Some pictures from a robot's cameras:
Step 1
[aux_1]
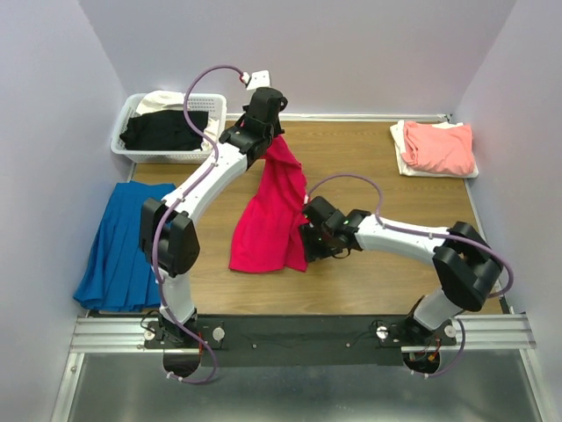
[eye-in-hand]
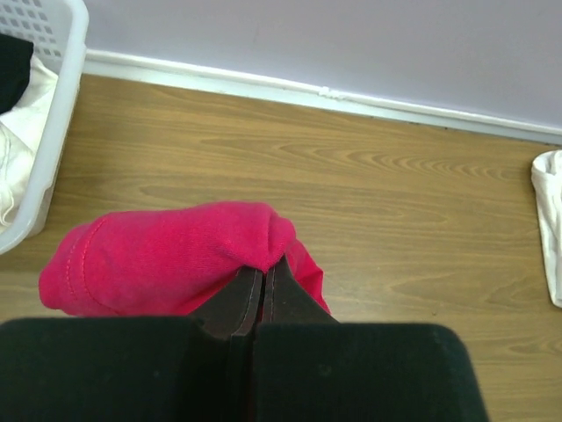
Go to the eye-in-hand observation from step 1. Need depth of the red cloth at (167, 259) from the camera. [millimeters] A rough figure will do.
124
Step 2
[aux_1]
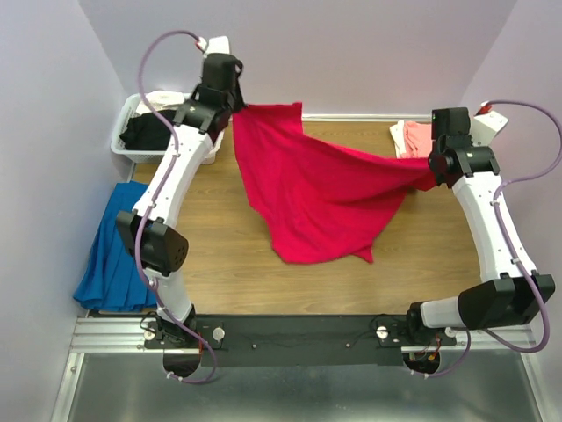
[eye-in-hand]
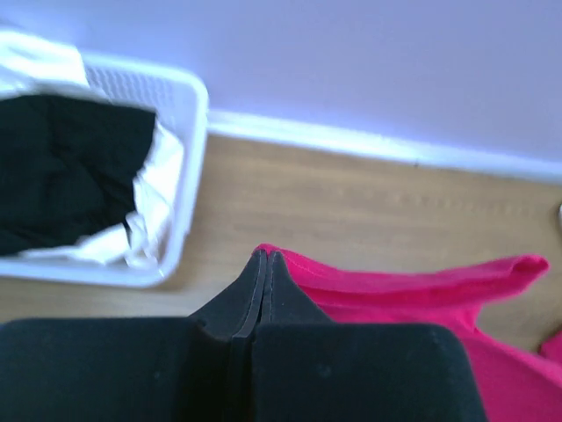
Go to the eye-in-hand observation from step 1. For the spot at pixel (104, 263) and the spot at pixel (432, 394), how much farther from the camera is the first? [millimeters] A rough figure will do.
98
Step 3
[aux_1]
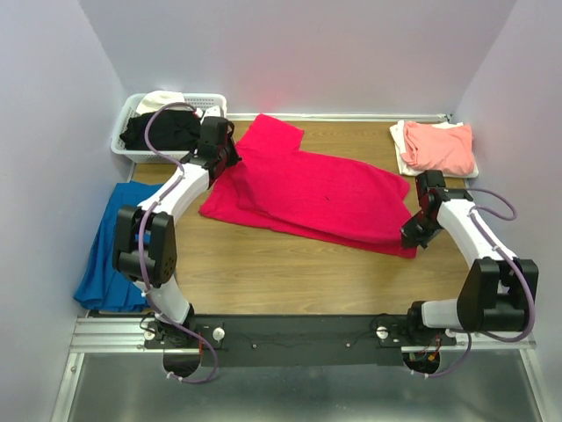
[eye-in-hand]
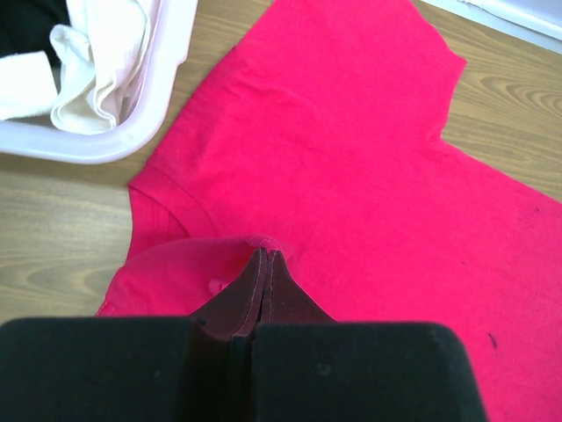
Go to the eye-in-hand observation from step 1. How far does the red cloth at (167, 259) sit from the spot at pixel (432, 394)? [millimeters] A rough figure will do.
109
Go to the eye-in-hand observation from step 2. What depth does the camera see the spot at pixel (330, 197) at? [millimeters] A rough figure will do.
523
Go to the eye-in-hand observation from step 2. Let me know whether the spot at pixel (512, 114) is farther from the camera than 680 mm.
No.
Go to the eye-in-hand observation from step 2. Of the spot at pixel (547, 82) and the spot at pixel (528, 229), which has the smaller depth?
spot at pixel (547, 82)
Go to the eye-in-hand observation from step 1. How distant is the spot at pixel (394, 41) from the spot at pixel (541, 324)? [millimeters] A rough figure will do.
408
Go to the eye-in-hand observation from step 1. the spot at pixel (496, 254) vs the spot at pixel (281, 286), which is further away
spot at pixel (496, 254)
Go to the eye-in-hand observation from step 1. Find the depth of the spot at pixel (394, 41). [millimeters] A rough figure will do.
402
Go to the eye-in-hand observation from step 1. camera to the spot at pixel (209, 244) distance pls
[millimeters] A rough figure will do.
121
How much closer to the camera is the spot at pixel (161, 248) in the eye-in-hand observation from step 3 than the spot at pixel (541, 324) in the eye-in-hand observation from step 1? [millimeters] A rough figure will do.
180
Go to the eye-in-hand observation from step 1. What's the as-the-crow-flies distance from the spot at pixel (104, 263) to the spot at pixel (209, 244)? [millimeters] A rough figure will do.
42
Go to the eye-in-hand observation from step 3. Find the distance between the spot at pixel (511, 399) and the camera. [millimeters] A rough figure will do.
356
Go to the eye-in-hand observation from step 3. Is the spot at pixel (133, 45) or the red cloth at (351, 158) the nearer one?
spot at pixel (133, 45)
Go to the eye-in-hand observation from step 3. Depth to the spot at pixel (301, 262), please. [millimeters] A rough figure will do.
297
